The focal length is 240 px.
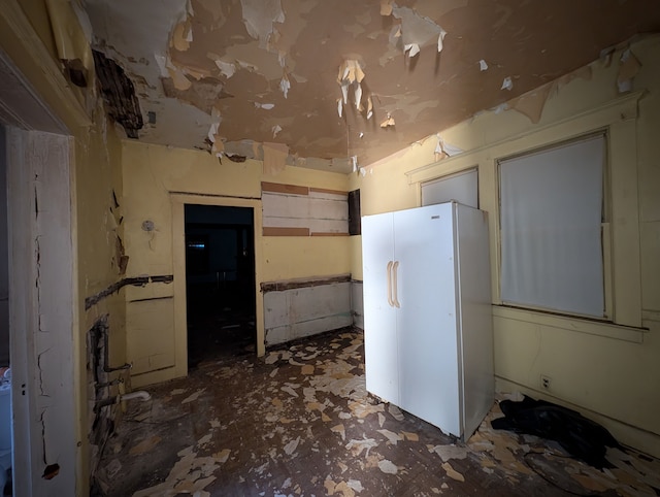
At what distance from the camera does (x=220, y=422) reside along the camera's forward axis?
2029 mm

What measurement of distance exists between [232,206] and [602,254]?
3.59 m

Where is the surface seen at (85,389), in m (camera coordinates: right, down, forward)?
(-1.36, 0.78, 1.33)

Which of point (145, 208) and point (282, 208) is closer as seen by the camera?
point (145, 208)

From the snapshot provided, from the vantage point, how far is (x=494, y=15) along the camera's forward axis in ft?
4.28

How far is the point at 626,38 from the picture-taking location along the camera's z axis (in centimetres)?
150

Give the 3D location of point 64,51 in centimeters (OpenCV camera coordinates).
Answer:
(-121, -90, 109)

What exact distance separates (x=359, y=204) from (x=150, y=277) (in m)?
2.99

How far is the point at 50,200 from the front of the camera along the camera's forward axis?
1176 mm

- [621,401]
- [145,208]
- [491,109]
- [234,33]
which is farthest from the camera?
[145,208]

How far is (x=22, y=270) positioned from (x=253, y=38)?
1670 millimetres

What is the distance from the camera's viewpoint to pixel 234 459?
1658 mm

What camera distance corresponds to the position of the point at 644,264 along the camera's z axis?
1540 mm

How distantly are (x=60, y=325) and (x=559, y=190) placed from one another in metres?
3.33

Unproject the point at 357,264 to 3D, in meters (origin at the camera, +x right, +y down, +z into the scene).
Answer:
(0.46, 0.27, 4.07)

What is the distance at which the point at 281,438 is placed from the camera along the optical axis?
1.83 m

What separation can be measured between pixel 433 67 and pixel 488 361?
94.3 inches

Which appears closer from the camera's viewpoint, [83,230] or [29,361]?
[29,361]

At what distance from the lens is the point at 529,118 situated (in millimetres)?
2008

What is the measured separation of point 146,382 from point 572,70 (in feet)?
15.5

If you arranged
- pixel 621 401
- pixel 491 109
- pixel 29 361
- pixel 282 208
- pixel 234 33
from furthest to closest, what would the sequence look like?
pixel 282 208, pixel 491 109, pixel 621 401, pixel 234 33, pixel 29 361

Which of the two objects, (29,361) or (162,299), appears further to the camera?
(162,299)

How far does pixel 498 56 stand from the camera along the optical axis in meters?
1.60
